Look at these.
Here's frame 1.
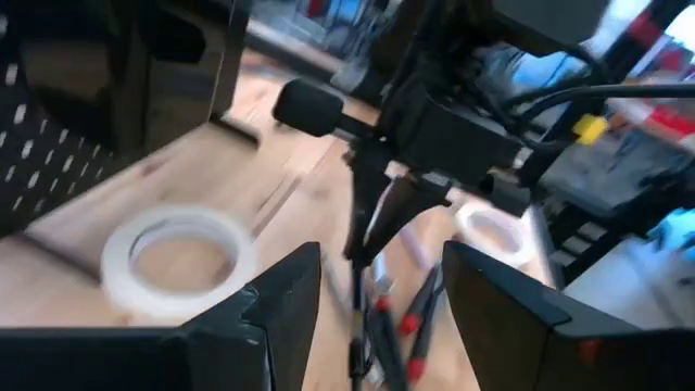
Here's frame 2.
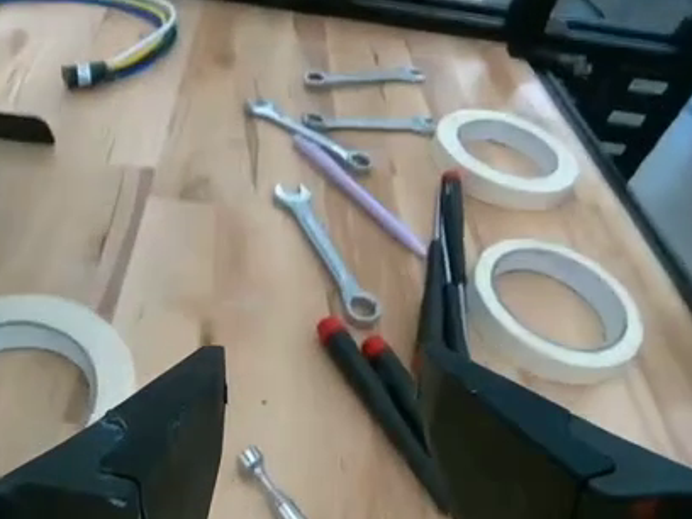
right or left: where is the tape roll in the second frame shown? Right
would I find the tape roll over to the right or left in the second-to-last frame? Left
